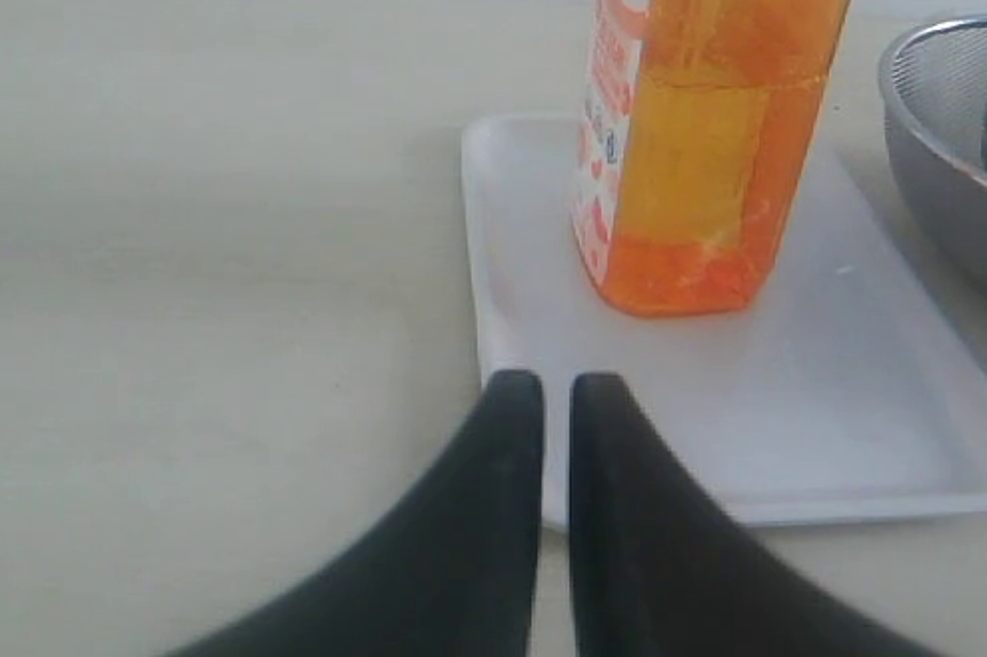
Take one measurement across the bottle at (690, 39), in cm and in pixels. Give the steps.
True size: about 9.3 cm
Edges: (591, 24), (832, 61)
Size in pixels = sqrt((832 - 591)^2 + (61 - 24)^2) = 244 px
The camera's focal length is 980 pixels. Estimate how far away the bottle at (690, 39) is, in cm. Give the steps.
Depth = focal length * true size / size in pixels = 980 * 9.3 / 244 = 37.4 cm
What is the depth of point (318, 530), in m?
0.309
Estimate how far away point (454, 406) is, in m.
0.357
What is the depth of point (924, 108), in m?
0.482
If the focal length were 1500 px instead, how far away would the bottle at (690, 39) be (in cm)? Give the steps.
Depth = focal length * true size / size in pixels = 1500 * 9.3 / 244 = 57.2 cm
